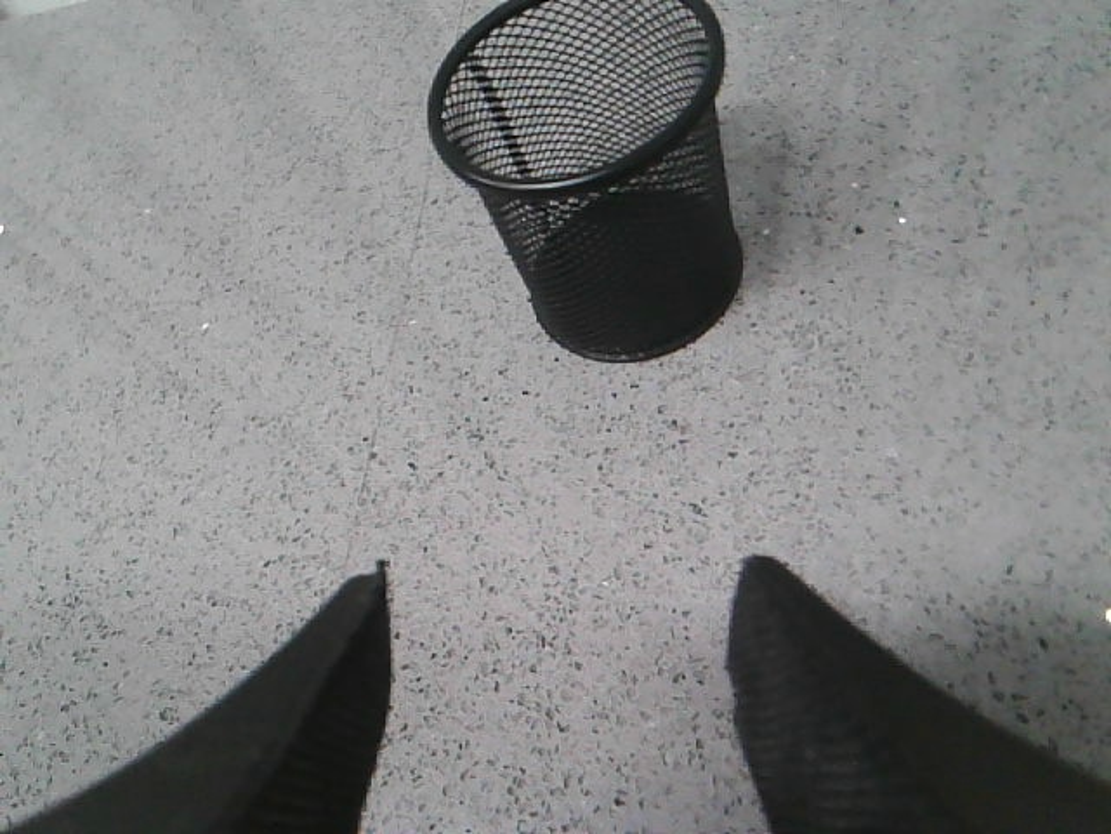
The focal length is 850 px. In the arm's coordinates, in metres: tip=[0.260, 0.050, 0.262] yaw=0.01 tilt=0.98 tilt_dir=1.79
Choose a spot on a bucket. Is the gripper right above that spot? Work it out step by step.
Bucket: pixel (599, 193)
Where the gripper would land: (724, 793)
Offset right in the image ≈ -0.003 m
Offset up in the image ≈ 0.139 m
Image right, in the arm's axes = (cos(yaw), sin(yaw)) = (cos(0.01), sin(0.01)) = (1.000, 0.010)
Image up, in the arm's axes = (-sin(yaw), cos(yaw)) = (-0.010, 1.000)
Move = offset right × image right + offset up × image up = -0.003 × (1.000, 0.010) + 0.139 × (-0.010, 1.000) = (-0.004, 0.139) m
Goal = tip + move = (0.260, 0.050) + (-0.004, 0.139) = (0.256, 0.189) m
Length of the move = √((-0.004)² + 0.139²) = 0.139 m
Lined up (within 0.02 m)? 0.139 ≥ 0.02, so no
